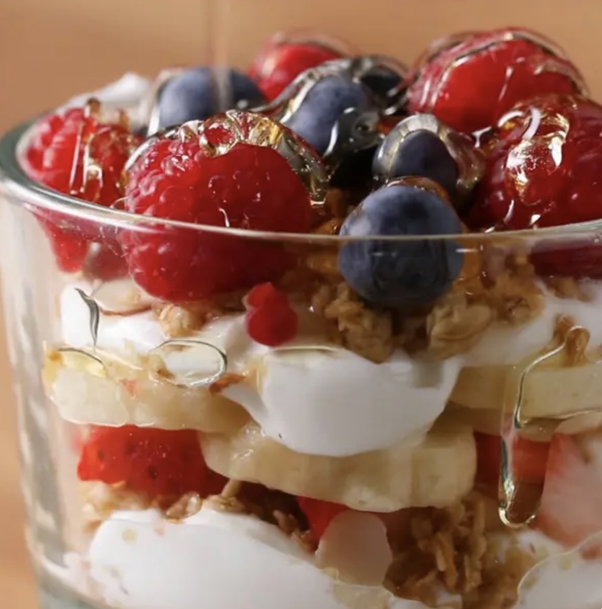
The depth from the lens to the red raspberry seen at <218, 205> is 17.0 centimeters.
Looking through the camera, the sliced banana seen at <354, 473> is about 16.8 centimeters away.
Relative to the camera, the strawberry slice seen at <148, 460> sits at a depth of 17.8 centimeters.
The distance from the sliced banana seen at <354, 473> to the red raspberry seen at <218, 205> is 3.4 centimeters.
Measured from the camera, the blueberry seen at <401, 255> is 15.9 centimeters away.
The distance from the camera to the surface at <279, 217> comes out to 17.1 centimeters.
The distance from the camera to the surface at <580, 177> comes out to 18.0 centimeters.
